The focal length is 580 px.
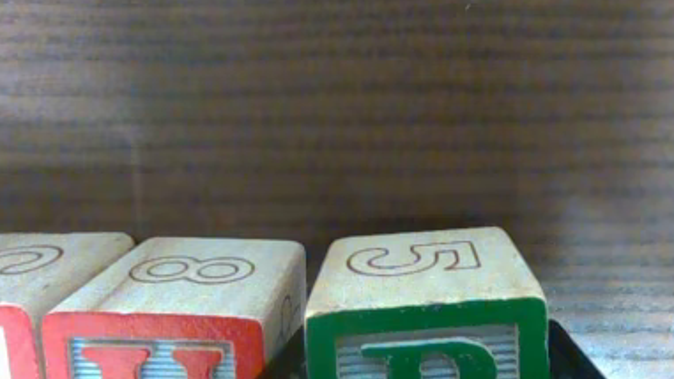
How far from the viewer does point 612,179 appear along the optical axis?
9.7cm

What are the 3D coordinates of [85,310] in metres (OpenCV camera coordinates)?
(-0.034, 0.016, 0.084)

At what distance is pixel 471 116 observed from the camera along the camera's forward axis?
98mm

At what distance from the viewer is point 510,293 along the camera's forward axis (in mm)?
72

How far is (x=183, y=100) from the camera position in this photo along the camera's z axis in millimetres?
105

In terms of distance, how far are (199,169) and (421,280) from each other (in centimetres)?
4.9

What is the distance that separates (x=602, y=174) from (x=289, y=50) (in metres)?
0.059

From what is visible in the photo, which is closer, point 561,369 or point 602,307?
point 561,369

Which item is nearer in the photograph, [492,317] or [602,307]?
[492,317]

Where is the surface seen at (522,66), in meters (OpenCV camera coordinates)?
(0.032, -0.021, 0.095)

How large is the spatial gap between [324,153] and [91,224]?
0.149 ft

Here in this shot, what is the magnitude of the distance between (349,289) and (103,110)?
0.058 m

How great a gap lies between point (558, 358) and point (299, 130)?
5.7cm

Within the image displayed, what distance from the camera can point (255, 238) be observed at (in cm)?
10.9

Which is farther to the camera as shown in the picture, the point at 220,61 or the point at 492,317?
the point at 220,61

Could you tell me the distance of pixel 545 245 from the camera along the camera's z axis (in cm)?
10.2

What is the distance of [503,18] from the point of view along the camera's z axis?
9.3cm

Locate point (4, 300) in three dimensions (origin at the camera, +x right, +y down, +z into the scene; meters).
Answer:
(-0.045, 0.015, 0.086)

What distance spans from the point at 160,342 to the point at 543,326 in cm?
5.1

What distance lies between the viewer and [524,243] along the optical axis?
103 mm

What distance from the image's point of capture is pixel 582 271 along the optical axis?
0.102m
